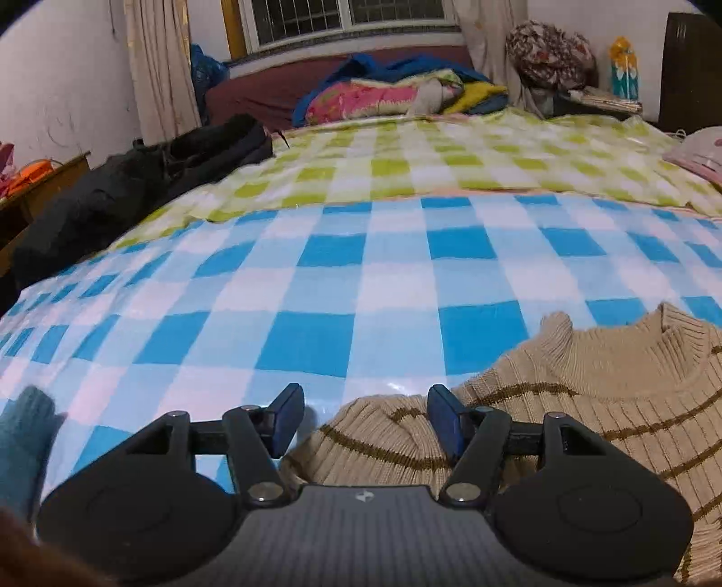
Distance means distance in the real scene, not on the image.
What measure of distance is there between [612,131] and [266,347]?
3.827 ft

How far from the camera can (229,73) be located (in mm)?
1648

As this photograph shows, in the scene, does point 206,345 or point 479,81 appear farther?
point 479,81

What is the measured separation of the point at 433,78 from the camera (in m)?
1.319

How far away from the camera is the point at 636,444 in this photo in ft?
0.377

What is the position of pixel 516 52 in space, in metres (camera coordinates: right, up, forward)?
(0.802, 1.380, 1.250)

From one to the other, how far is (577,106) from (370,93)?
0.964 m

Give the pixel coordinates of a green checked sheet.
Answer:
(451, 158)

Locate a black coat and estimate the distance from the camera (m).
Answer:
[136, 190], 0.499 m

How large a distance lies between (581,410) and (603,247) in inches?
8.12

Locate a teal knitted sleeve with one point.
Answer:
(23, 443)

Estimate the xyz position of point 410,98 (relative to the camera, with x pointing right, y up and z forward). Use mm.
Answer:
(204, 954, 1271)

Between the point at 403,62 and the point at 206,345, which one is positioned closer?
the point at 206,345

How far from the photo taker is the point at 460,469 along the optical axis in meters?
0.068

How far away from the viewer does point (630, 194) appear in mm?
363

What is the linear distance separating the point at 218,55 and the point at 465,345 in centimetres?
240.2

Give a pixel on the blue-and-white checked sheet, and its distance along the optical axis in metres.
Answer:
(316, 280), 0.265 metres

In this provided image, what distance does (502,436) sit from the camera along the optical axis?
82 mm

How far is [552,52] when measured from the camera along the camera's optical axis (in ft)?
3.644

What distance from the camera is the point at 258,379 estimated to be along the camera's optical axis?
190 mm

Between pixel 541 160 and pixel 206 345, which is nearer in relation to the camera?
pixel 206 345
